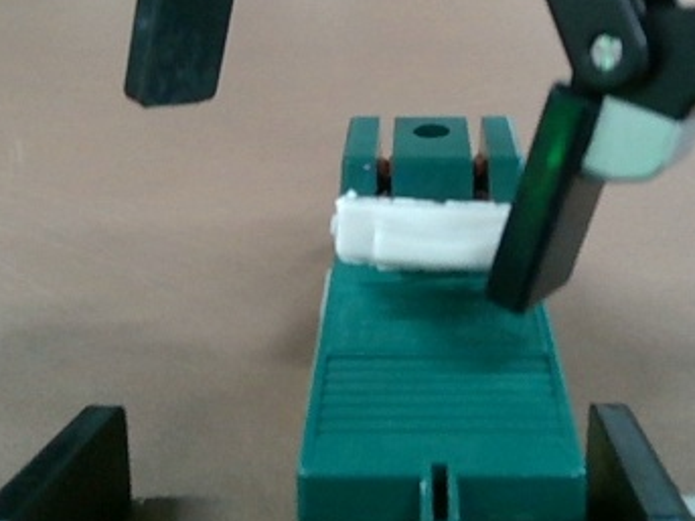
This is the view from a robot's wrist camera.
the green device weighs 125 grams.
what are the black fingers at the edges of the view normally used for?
gripping and holding objects
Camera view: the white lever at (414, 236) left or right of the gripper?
right
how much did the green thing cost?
i can't tell its price from the photo.
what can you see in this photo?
there's a green block-like device with a white piece across it, some black gripper fingers, and a plain brownish surface.
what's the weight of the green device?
the green device weighs 125 grams.
